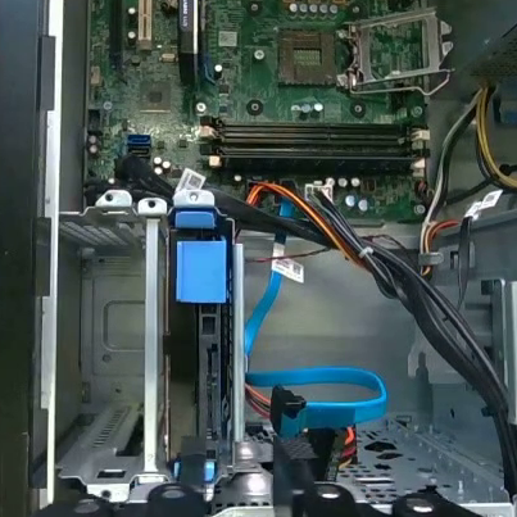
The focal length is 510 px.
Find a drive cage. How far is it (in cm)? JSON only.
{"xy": [153, 348], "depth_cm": 21.8}
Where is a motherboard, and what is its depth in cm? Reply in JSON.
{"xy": [314, 78], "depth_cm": 36.6}
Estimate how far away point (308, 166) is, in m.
0.346
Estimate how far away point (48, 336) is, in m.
0.203
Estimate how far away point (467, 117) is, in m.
0.360
